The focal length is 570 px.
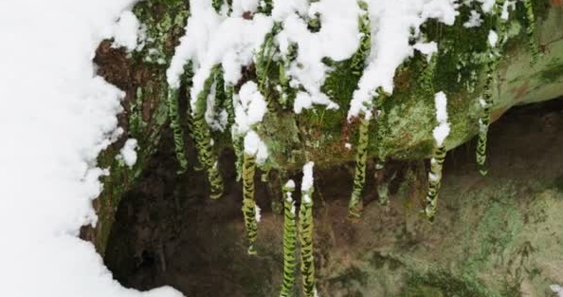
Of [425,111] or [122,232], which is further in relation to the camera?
[122,232]

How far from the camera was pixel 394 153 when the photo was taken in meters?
2.69

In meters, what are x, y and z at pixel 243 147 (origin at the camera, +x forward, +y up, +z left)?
(2.48, 0.00, 0.17)

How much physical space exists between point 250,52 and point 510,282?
6.49 feet

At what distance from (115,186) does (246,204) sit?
0.64 metres

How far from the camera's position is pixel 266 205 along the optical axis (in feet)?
11.2

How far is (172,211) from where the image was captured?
3.56 m

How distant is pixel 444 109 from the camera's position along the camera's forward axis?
7.70 ft

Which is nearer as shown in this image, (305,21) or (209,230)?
(305,21)

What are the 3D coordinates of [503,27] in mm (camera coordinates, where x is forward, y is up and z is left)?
(2349, 501, -918)

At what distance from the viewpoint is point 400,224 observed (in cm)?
339

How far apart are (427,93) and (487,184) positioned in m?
1.18

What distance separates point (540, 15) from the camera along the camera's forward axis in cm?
252

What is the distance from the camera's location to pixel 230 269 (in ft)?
11.8

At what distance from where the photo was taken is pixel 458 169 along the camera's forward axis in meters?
3.36

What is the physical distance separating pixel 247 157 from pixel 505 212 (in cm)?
174

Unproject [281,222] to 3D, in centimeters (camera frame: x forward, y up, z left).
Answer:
(349, -45, 0)

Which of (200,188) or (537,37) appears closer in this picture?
(537,37)

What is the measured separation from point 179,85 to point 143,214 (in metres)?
1.17

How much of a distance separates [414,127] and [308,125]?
47cm

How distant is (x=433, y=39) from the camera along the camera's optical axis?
7.76 ft
